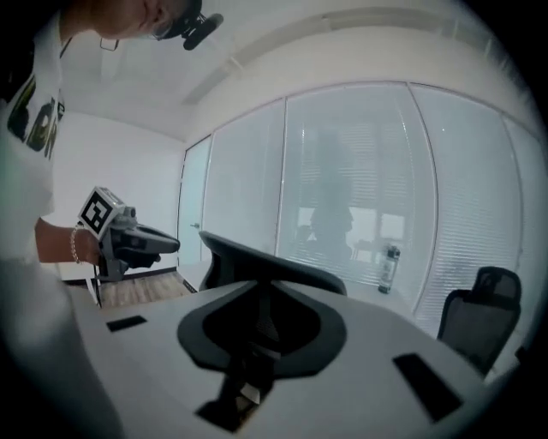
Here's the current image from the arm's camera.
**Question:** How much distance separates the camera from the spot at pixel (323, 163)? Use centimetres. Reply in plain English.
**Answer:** Around 83.1 cm.

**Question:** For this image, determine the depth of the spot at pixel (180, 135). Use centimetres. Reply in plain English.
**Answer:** It's roughly 200.6 cm from the lens.

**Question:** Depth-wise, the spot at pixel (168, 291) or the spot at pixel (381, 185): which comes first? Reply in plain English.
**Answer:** It looks like the spot at pixel (381, 185) is nearer.

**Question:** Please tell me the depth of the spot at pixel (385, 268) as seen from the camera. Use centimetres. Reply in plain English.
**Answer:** It's roughly 60.0 cm from the lens.

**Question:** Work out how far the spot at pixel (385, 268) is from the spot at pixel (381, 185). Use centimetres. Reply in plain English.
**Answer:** roughly 50.3 cm

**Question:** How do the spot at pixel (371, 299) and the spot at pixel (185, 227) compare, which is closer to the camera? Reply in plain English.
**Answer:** the spot at pixel (371, 299)

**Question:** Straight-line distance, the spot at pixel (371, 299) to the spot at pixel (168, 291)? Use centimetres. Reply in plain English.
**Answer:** ~242.4 cm

